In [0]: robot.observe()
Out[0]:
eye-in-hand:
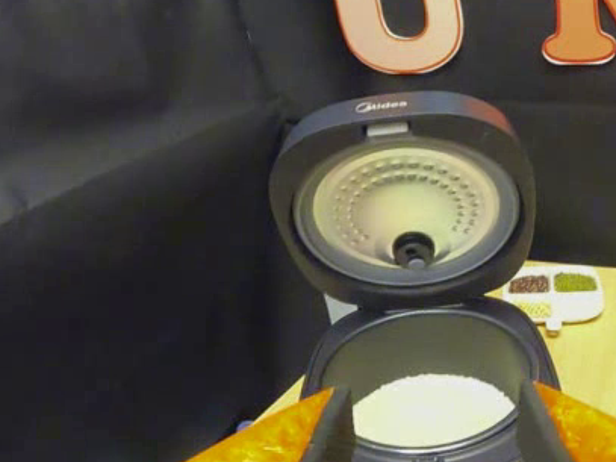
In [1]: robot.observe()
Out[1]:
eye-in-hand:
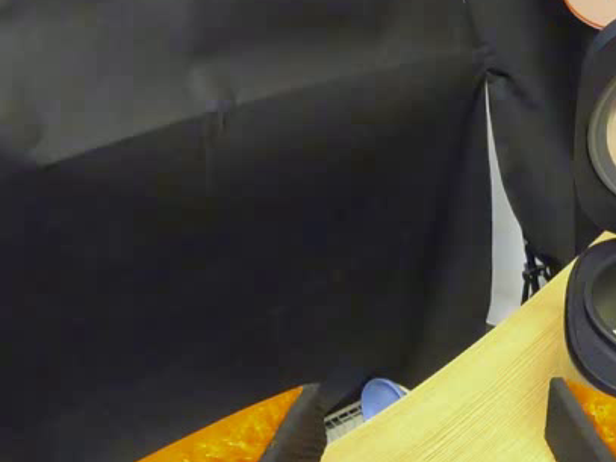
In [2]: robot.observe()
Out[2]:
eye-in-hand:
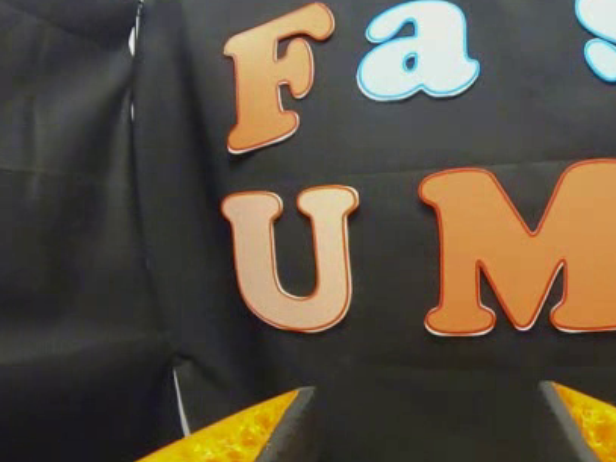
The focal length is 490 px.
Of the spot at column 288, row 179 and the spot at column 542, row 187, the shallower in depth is the spot at column 542, row 187.
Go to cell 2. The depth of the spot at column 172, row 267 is 117.5 cm.
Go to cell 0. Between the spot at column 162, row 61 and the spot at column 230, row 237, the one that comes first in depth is the spot at column 162, row 61.
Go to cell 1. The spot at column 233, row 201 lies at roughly 74.2 cm from the camera.
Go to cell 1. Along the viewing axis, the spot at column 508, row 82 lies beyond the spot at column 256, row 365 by 15.9 cm.
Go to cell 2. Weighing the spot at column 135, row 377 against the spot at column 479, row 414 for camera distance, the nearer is the spot at column 479, row 414.
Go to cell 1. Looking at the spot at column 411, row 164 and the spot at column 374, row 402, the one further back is the spot at column 374, row 402.
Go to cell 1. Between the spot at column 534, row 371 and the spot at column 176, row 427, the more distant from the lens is the spot at column 176, row 427.
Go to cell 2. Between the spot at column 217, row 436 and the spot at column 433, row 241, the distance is 72.0 cm.
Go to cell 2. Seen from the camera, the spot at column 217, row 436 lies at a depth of 12.2 cm.
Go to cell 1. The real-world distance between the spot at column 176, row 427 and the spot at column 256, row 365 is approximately 20.4 cm.
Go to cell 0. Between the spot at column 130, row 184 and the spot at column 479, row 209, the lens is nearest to the spot at column 479, row 209.
